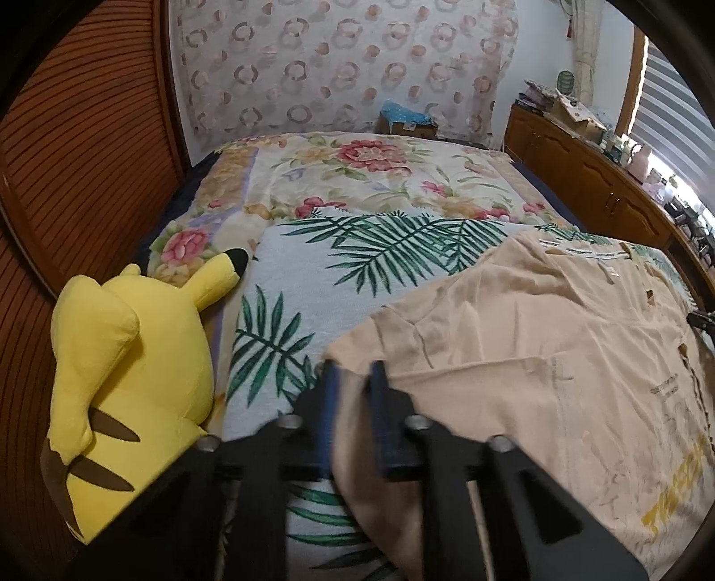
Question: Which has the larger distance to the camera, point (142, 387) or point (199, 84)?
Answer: point (199, 84)

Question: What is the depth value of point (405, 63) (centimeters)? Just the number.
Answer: 126.3

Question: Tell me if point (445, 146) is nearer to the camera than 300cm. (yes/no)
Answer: Yes.

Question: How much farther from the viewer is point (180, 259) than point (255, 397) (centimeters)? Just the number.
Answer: 33.0

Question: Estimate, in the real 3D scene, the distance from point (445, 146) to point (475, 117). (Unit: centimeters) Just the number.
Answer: 88.1

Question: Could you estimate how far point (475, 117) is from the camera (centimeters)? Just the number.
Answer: 154.6

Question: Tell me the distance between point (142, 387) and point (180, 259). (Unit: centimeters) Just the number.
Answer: 30.2

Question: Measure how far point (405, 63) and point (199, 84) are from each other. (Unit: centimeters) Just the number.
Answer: 132.8

